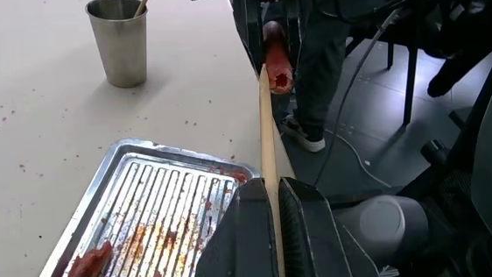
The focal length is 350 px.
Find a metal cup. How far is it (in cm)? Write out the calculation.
Location: (125, 40)
Opposite edges: (98, 48), (145, 33)
Size in pixels = sqrt((145 - 98)^2 + (48 - 33)^2) = 49 px
Physical size: about 5.3 cm
Distance = focal length * physical size / size in pixels = 350 * 5.3 / 49 = 37.9 cm
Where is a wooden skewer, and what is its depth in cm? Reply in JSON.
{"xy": [266, 131], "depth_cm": 12.9}
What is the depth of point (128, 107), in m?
0.39
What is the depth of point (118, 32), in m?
0.36
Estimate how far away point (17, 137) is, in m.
0.33
